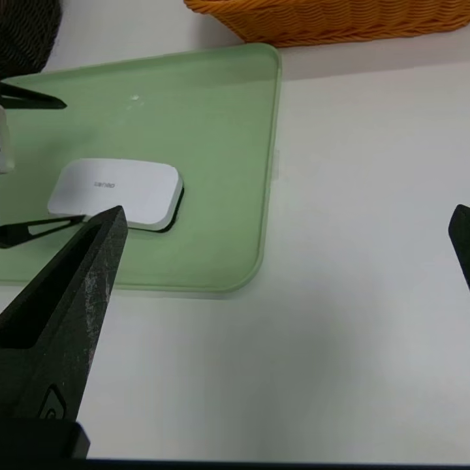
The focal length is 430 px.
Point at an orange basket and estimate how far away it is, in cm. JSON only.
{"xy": [286, 23], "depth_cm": 40.0}
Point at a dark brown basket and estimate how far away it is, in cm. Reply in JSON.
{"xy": [1, 41], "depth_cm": 46.2}
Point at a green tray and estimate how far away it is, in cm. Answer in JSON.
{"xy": [175, 109], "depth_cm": 44.1}
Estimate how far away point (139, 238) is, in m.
0.39
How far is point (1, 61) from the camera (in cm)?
49.0
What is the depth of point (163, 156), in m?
0.42
